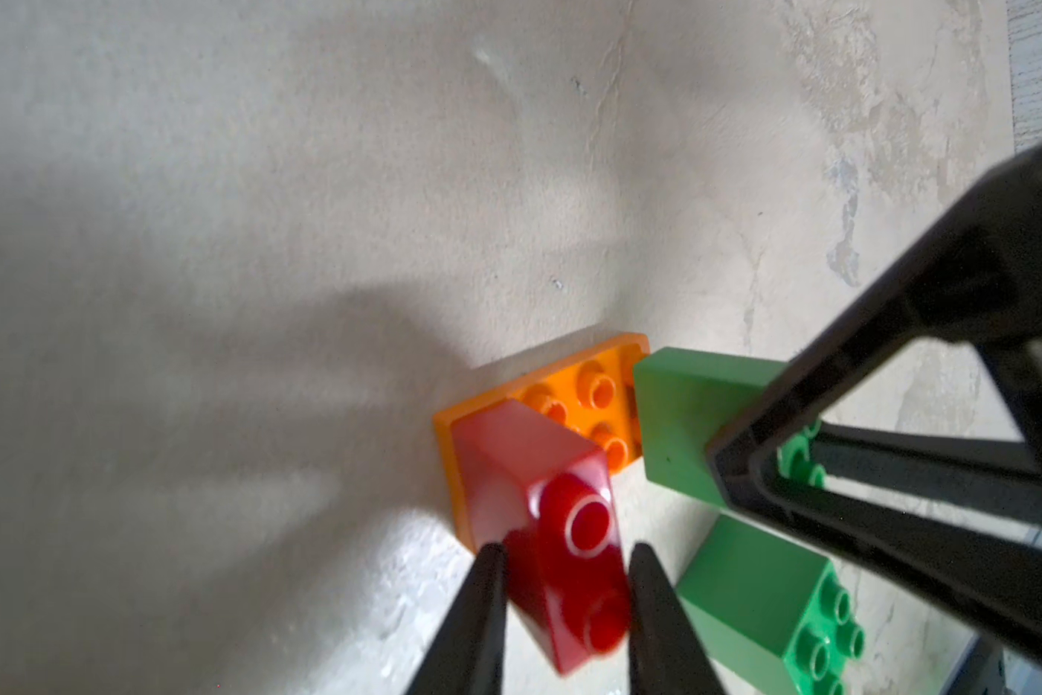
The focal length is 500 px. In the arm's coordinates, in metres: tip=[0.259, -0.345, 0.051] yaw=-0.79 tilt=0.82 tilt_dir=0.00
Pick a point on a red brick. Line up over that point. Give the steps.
Red brick: at (545, 511)
Spot straight below the gripper: (572, 570)
Error right in the picture ≈ -0.011 m
Error up in the picture ≈ 0.016 m
Picture right, in the arm's axes = (cos(yaw), sin(yaw)) = (cos(-0.79), sin(-0.79)) = (0.704, -0.710)
Picture up, in the arm's axes = (-sin(yaw), cos(yaw)) = (0.710, 0.704)
Move = error right · picture right + error up · picture up = -0.011 · (0.704, -0.710) + 0.016 · (0.710, 0.704) = (0.004, 0.019) m
Goal = tip + move = (0.259, -0.345) + (0.004, 0.019) = (0.263, -0.326) m
Length of the move = √(0.004² + 0.019²) = 0.019 m
Already lined up (within 0.02 m)? 0.019 < 0.02, so yes
